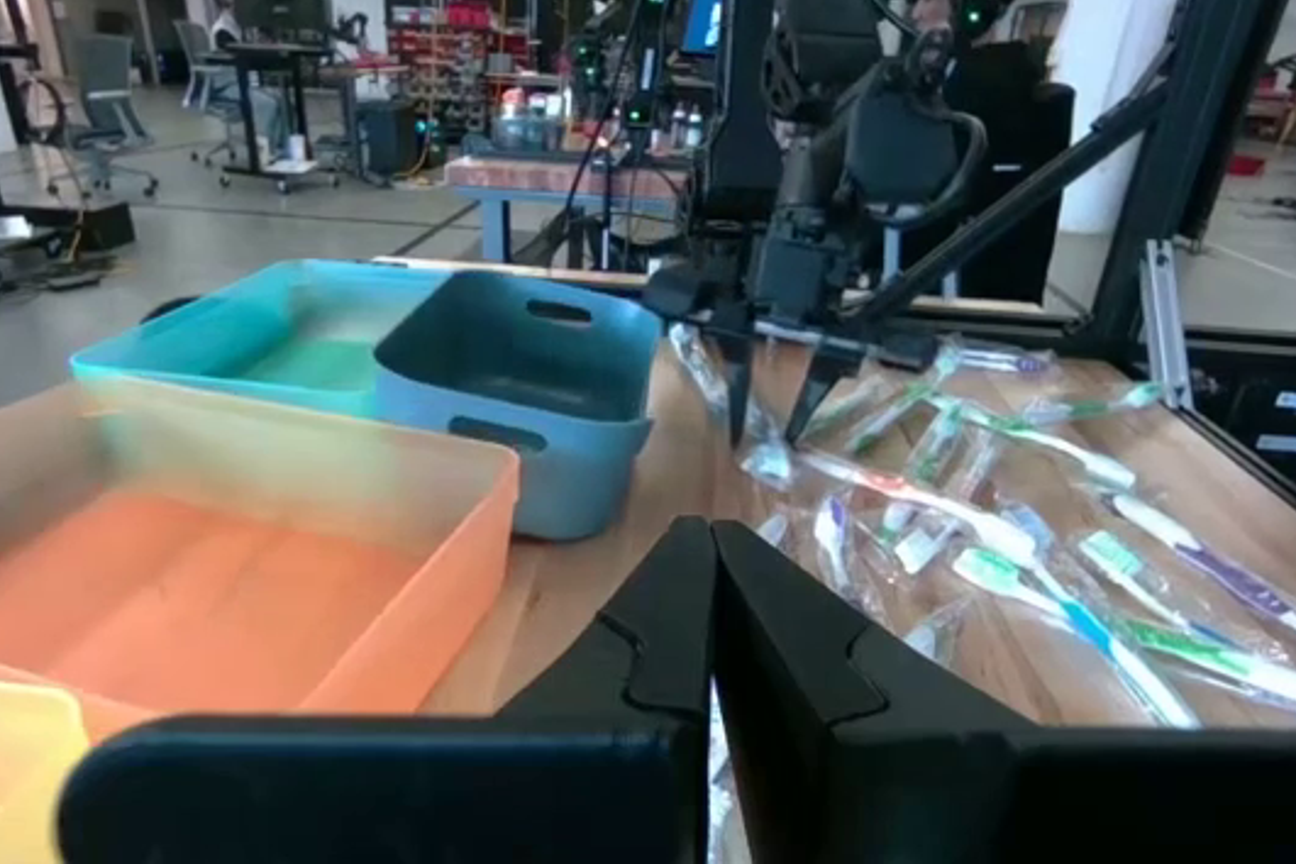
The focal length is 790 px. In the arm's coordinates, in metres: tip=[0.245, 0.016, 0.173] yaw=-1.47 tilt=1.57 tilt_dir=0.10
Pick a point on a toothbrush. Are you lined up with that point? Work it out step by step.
Toothbrush: at (984, 569)
Where the gripper would land, going straight down: below the image
Offset right in the image ≈ 0.173 m
Offset up in the image ≈ 0.256 m
Image right, in the arm's axes = (cos(yaw), sin(yaw)) = (cos(-1.47), sin(-1.47)) = (0.101, -0.995)
Image up, in the arm's axes = (-sin(yaw), cos(yaw)) = (0.995, 0.101)
Move = offset right · image right + offset up · image up = 0.173 · (0.101, -0.995) + 0.256 · (0.995, 0.101) = (0.272, -0.146) m
Target = tip + move = (0.245, 0.016) + (0.272, -0.146) = (0.517, -0.130) m
Length of the move = √(0.272² + (-0.146)²) = 0.309 m
Lined up (within 0.02 m)? 0.309 ≥ 0.02, so no
